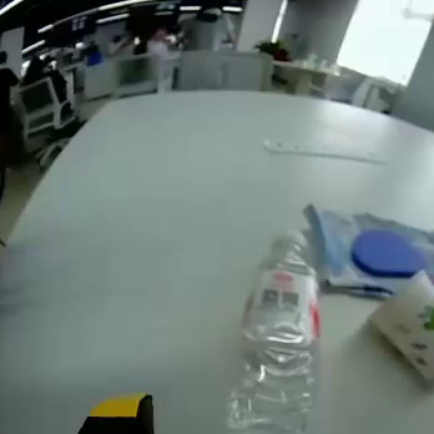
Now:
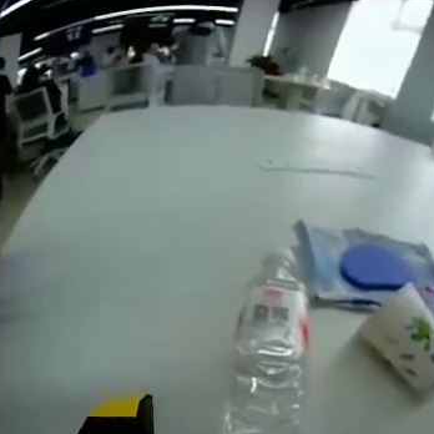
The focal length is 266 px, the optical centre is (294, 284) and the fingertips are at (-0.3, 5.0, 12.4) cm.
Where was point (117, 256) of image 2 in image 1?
[123, 242]
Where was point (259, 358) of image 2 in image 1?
[268, 345]
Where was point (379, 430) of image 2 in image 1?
[388, 421]
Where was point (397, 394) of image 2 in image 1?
[407, 383]
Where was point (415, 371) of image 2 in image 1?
[426, 360]
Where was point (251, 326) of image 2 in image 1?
[260, 311]
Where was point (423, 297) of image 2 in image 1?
out of view
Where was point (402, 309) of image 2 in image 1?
[414, 297]
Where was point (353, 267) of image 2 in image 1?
[364, 253]
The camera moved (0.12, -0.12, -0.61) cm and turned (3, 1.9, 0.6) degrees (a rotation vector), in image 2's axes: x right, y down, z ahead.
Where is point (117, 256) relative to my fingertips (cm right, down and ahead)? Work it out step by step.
Match in image 1: (123, 242)
Lens distortion: too large to triangulate
Depth: about 24.8 cm
Right of the camera: about -19.8 cm
Down from the camera: about -3.1 cm
From the fingertips = (right, down, depth) - fingertips = (-19.8, -3.1, 24.8) - (-0.3, 5.0, 12.4) = (-19.5, -8.1, 12.4) cm
Between the fingers? no
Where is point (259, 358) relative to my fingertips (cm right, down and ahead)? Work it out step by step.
Match in image 1: (268, 345)
Lens distortion: small
Without the rotation = (268, 345) rotated by (-3, -1.9, -0.6) degrees = (259, 360)
Disparity in y = 360 - 358 = 2 px, too small to triangulate
Depth: about 16.9 cm
Right of the camera: about -2.3 cm
Down from the camera: about 4.9 cm
From the fingertips = (right, down, depth) - fingertips = (-2.3, 4.9, 16.9) - (-0.3, 5.0, 12.4) = (-2.0, -0.1, 4.5) cm
Between the fingers? no
